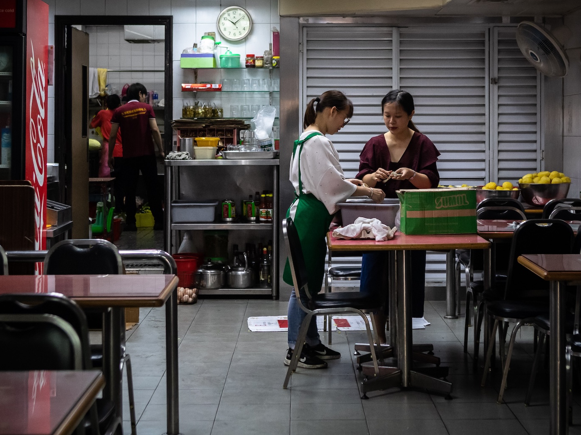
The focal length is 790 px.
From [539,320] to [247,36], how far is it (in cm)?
471

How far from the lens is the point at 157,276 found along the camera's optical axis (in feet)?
11.8

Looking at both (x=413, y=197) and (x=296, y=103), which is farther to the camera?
(x=296, y=103)

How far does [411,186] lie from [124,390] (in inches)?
91.8

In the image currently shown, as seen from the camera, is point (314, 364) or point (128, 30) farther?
point (128, 30)

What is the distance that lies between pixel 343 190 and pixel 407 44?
315 centimetres

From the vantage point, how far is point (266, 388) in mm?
4568

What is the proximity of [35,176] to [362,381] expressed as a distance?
102 inches

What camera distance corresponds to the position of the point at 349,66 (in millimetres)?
7484

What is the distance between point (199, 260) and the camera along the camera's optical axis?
305 inches

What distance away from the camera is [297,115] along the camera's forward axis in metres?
7.35

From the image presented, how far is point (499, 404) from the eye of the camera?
4270mm

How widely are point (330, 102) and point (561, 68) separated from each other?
88.0 inches

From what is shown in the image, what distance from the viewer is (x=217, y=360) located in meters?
5.20

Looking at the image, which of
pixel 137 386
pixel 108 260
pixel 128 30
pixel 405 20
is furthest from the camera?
pixel 128 30

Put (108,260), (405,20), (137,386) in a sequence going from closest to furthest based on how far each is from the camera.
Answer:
(108,260) → (137,386) → (405,20)

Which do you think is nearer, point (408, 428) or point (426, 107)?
point (408, 428)

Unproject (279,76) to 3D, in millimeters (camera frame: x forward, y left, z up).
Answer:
(7676, 111, 1367)

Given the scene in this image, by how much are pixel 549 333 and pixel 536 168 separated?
4078mm

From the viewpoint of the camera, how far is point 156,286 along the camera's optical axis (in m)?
3.23

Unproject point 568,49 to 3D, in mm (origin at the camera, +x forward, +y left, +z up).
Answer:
(7006, -2430, 1466)

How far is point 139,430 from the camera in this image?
385 cm

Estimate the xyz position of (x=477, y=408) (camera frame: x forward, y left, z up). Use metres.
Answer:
(4.20, -0.98, -1.01)
